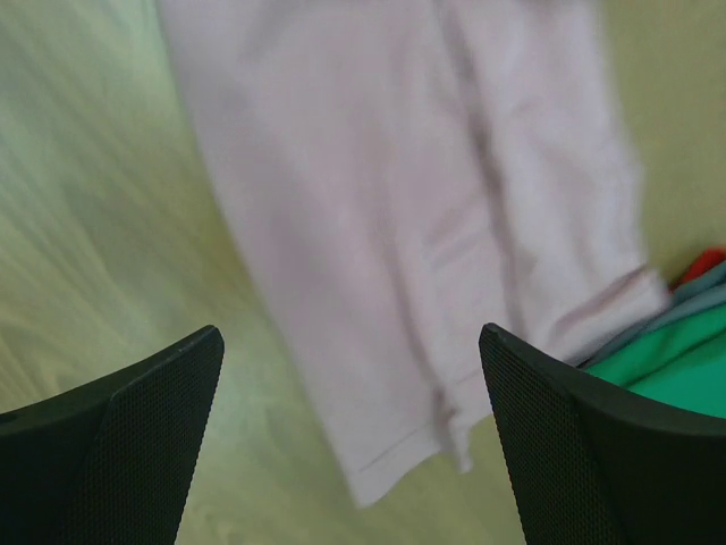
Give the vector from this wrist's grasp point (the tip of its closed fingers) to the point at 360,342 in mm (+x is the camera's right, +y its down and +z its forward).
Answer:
(2, 21, 119)

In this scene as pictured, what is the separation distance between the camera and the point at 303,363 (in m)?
0.261

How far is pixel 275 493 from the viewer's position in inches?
10.85

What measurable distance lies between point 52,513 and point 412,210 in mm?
215

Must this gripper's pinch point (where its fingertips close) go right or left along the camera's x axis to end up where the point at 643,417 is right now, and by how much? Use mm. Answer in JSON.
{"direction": "right", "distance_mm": 51}

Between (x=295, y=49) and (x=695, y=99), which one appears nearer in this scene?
(x=295, y=49)

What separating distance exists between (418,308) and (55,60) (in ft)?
0.724

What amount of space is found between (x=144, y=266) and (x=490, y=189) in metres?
0.201

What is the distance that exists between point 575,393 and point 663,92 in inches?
12.05

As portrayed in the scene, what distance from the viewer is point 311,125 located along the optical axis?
230 millimetres

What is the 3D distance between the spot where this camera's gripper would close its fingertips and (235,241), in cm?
11.3

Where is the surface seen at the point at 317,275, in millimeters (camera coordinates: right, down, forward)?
(-28, 0, 252)

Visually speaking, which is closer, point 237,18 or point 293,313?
point 237,18

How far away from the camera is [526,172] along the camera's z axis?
0.280 meters

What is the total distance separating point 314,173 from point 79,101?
4.43 inches

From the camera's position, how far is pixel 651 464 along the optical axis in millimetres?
59

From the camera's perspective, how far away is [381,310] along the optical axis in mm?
268

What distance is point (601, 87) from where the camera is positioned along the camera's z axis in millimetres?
285

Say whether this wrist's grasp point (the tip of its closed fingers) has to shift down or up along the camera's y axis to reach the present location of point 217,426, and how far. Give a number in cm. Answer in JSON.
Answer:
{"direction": "down", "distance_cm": 6.7}

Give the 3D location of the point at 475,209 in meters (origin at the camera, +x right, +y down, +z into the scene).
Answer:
(0.067, -0.040, 0.272)

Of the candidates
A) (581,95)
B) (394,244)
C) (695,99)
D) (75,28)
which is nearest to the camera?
(75,28)

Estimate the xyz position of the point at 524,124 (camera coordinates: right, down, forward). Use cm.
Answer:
(9.8, -9.3, 27.4)

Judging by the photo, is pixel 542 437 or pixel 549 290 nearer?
pixel 542 437

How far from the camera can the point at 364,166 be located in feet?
0.797

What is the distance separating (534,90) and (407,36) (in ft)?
0.290

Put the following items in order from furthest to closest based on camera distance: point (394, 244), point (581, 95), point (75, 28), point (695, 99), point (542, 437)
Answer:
1. point (695, 99)
2. point (581, 95)
3. point (394, 244)
4. point (75, 28)
5. point (542, 437)

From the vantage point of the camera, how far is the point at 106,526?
0.083m
